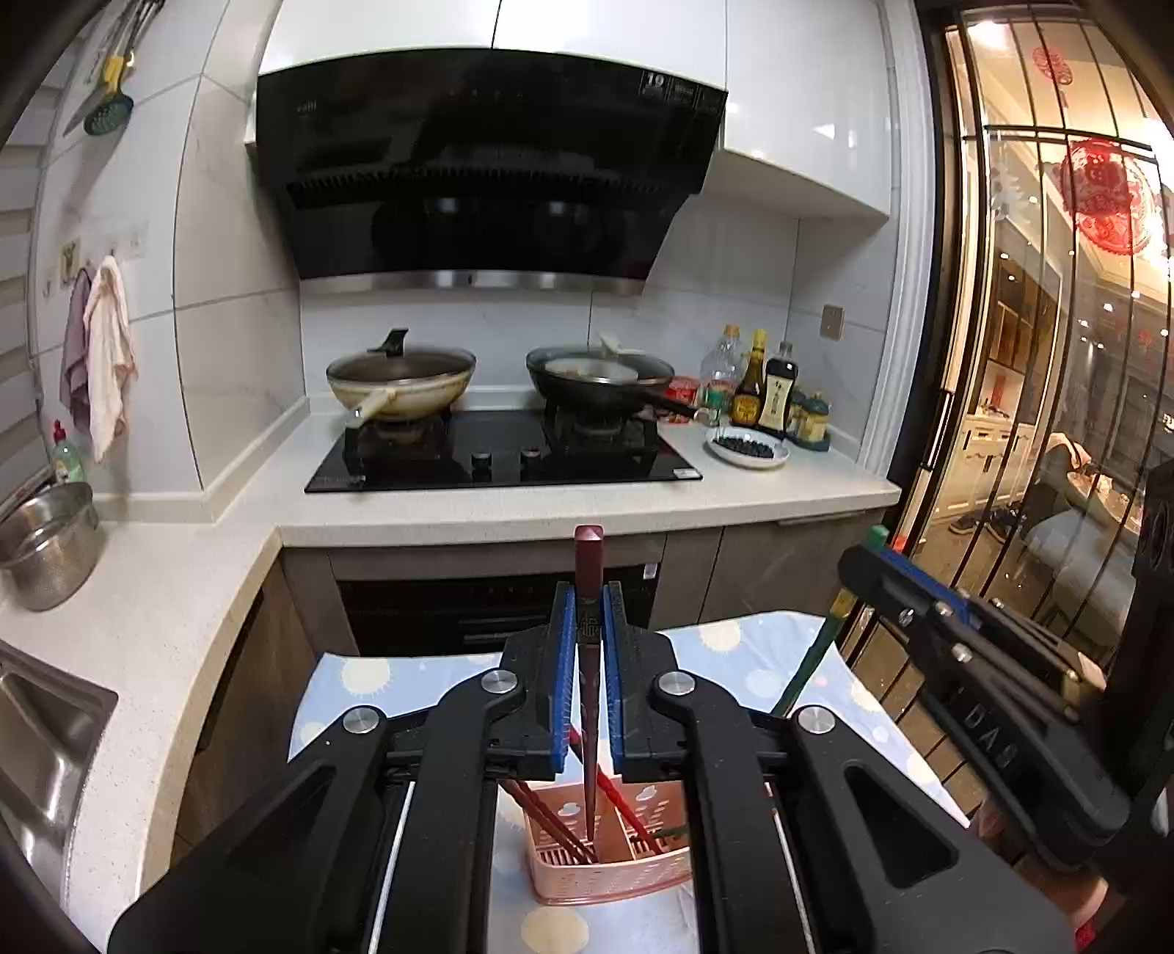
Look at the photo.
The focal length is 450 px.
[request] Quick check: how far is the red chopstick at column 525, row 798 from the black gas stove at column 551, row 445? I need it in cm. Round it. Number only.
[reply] 80
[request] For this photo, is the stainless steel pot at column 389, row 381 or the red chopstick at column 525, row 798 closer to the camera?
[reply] red chopstick
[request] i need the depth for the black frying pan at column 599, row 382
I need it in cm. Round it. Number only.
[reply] 85
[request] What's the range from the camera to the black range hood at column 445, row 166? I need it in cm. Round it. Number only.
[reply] 65
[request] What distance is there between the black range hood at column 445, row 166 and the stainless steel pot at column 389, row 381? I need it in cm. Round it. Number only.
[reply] 42
